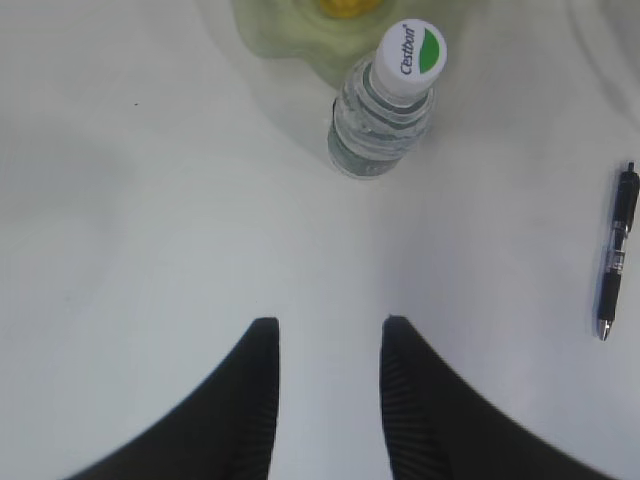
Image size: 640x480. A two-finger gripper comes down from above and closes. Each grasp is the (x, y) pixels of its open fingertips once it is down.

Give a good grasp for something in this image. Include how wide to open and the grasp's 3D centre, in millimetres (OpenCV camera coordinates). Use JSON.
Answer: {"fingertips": [[347, 66], [440, 112]], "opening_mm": 54, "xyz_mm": [39, -70, 259]}

